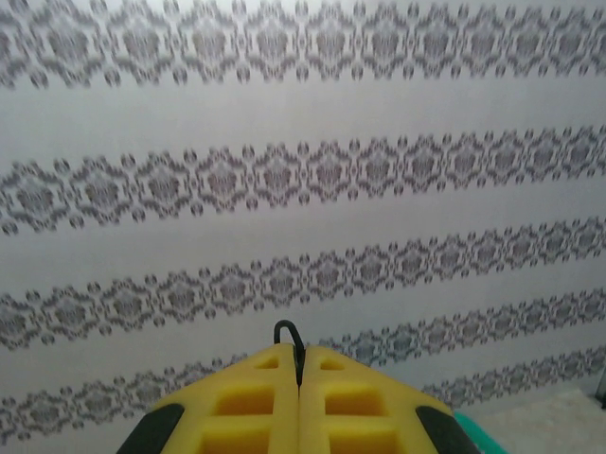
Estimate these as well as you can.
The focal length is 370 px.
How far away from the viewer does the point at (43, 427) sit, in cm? Around 45.2 centimetres
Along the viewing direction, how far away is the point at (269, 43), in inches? Around 14.1 inches
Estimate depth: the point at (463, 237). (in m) Around 0.506 metres
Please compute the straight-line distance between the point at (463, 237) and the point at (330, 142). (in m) Around 0.238 metres
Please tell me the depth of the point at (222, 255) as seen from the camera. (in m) Around 0.429 metres
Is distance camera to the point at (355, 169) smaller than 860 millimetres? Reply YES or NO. YES
